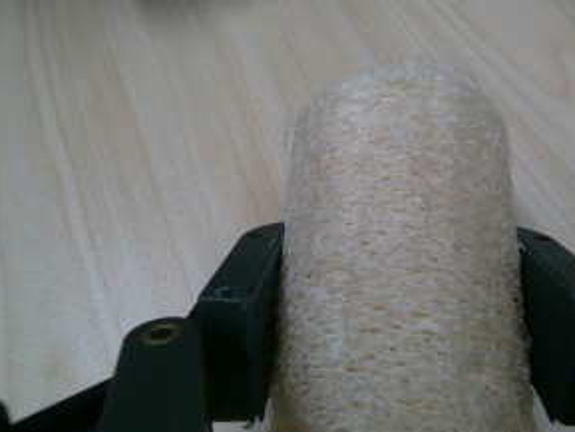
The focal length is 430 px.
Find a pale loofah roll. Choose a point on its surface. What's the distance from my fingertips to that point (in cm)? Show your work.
Where the fingertips would meet: pixel (383, 248), depth ≈ 11.2 cm
Pale loofah roll: pixel (400, 381), depth ≈ 5.3 cm
Ahead = object depth - fingertip depth = 5.3 - 11.2 = -5.9 cm
Right of the fingertips ≈ -0.2 cm
Down from the fingertips ≈ 1.3 cm
Distance = √(ahead² + right² + down²) = √((-5.9)² + (-0.2)² + 1.3²) = 6.0 cm
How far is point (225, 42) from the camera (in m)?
0.155
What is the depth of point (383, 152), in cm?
6.6
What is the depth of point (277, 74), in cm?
14.9
